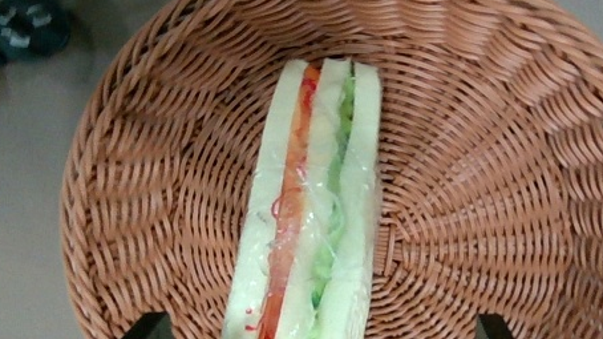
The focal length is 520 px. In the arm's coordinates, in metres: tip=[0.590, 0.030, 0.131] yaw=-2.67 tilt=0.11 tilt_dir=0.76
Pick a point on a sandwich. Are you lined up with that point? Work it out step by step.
Sandwich: pixel (306, 246)
Where the gripper would land: (340, 284)
Offset right in the image: about -0.014 m
Offset up in the image: about 0.012 m
Image right, in the arm's axes = (cos(yaw), sin(yaw)) = (cos(-2.67), sin(-2.67)) = (-0.891, -0.454)
Image up, in the arm's axes = (-sin(yaw), cos(yaw)) = (0.454, -0.891)
Move = offset right * image right + offset up * image up = -0.014 * (-0.891, -0.454) + 0.012 * (0.454, -0.891) = (0.018, -0.004) m
New position = tip + move = (0.590, 0.030) + (0.018, -0.004) = (0.608, 0.026) m
Length of the move = sqrt(0.018^2 + (-0.004)^2) = 0.018 m
Lined up (within 0.02 m)? 0.018 < 0.02, so yes
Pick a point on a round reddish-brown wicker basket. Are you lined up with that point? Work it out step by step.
Round reddish-brown wicker basket: pixel (522, 162)
Where the gripper would land: (340, 284)
Offset right in the image: about 0.081 m
Offset up in the image: about 0.028 m
Image right, in the arm's axes = (cos(yaw), sin(yaw)) = (cos(-2.67), sin(-2.67)) = (-0.891, -0.454)
Image up, in the arm's axes = (-sin(yaw), cos(yaw)) = (0.454, -0.891)
Move = offset right * image right + offset up * image up = 0.081 * (-0.891, -0.454) + 0.028 * (0.454, -0.891) = (-0.059, -0.062) m
New position = tip + move = (0.590, 0.030) + (-0.059, -0.062) = (0.531, -0.032) m
Length of the move = sqrt((-0.059)^2 + (-0.062)^2) = 0.086 m
Lined up (within 0.02 m)? 0.086 >= 0.02, so no
